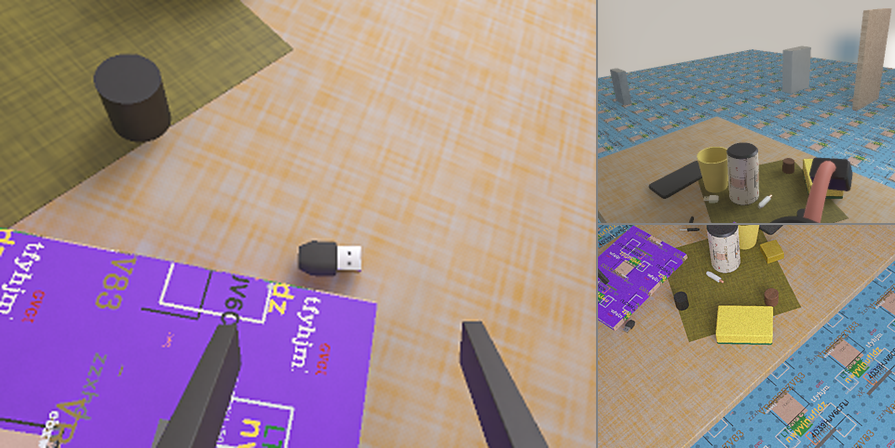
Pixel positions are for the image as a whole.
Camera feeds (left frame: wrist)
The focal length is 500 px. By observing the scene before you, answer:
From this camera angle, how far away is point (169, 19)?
29.7 cm

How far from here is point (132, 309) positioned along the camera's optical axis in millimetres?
213

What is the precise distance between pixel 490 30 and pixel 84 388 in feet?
1.006

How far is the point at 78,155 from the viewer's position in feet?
0.838

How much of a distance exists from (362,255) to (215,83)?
125mm

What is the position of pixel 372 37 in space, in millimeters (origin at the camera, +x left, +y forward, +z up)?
(-47, 306, 115)

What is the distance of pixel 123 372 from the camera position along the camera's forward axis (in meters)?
0.202

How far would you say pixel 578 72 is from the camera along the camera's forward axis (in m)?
0.310

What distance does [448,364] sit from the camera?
224mm

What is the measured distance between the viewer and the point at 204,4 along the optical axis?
0.998ft

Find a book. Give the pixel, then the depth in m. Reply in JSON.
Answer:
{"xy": [96, 392], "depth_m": 0.198}

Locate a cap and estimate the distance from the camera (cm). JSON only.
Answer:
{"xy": [132, 96], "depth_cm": 23.5}

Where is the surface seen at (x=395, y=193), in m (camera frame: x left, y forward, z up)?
(-0.052, 0.261, 0.016)

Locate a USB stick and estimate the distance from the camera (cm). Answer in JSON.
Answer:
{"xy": [329, 258], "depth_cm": 23.1}

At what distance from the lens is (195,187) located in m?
0.253
